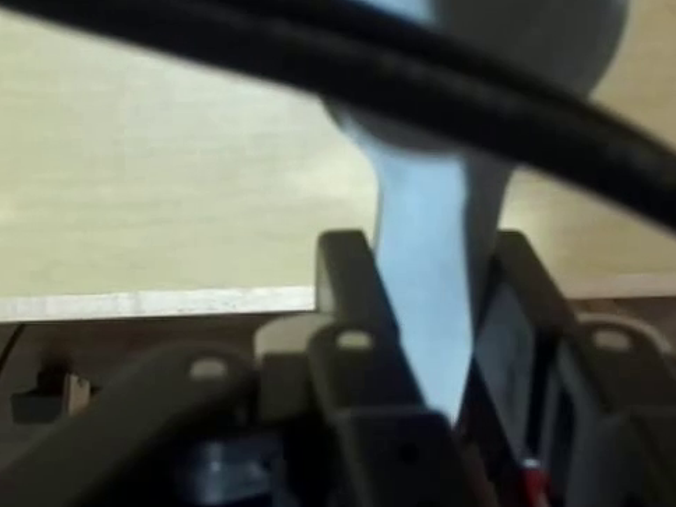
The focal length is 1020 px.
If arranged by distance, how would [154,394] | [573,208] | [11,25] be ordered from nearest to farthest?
1. [154,394]
2. [11,25]
3. [573,208]

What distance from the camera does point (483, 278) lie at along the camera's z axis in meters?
0.168

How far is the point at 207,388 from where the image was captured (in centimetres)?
11.9

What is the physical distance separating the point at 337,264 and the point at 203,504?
47mm

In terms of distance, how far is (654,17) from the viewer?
0.330 metres

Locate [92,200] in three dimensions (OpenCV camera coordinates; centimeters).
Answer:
(-8.6, -1.9, 35.1)

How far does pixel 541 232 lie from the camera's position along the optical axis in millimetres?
399

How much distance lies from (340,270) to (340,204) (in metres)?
0.220

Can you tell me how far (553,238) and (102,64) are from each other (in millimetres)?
188

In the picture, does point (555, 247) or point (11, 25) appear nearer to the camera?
point (11, 25)

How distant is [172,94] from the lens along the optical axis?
0.321 meters

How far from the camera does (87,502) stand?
0.325 feet

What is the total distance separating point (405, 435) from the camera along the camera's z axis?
0.341 feet

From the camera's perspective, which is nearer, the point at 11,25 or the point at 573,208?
the point at 11,25

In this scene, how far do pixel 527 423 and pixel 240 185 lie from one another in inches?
8.72

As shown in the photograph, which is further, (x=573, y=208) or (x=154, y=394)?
(x=573, y=208)

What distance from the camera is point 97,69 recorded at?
1.014ft

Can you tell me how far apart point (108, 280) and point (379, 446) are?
295mm

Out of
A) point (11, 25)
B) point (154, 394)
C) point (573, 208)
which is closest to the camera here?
point (154, 394)

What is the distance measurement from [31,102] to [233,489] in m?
0.224

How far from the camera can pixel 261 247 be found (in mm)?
382

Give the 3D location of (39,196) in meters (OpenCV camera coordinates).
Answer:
(-0.103, -0.020, 0.345)

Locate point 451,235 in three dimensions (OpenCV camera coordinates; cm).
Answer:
(1.7, -0.3, 16.3)
